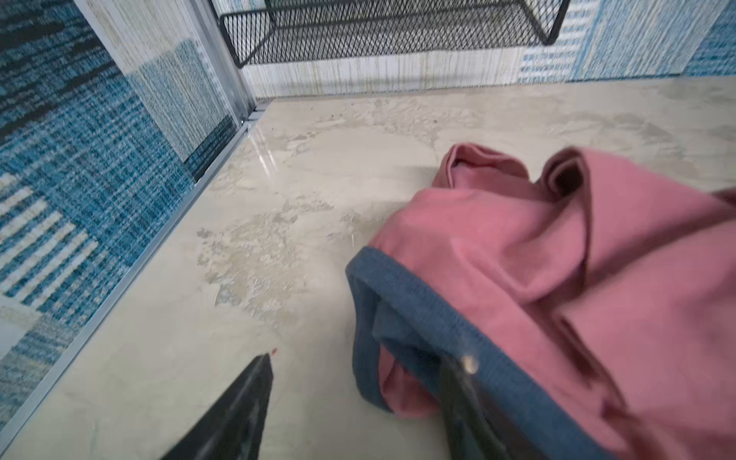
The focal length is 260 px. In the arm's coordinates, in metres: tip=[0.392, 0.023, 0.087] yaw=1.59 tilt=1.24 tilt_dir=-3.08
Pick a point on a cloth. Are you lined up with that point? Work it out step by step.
Cloth: pixel (568, 278)
Spot straight below the gripper: (367, 414)
Error right in the image ≈ 0.083 m
Error up in the image ≈ 0.023 m
Image right, in the arm's axes = (cos(yaw), sin(yaw)) = (cos(1.59), sin(1.59)) = (-0.019, 1.000)
Image up, in the arm's axes = (-sin(yaw), cos(yaw)) = (-1.000, -0.019)
Move = error right × image right + error up × image up = 0.083 × (-0.019, 1.000) + 0.023 × (-1.000, -0.019) = (-0.025, 0.083) m
Target = tip + move = (0.392, 0.023) + (-0.025, 0.083) = (0.367, 0.106) m
Distance to move = √((-0.025)² + 0.083²) = 0.087 m
Lined up (within 0.02 m)? 0.087 ≥ 0.02, so no
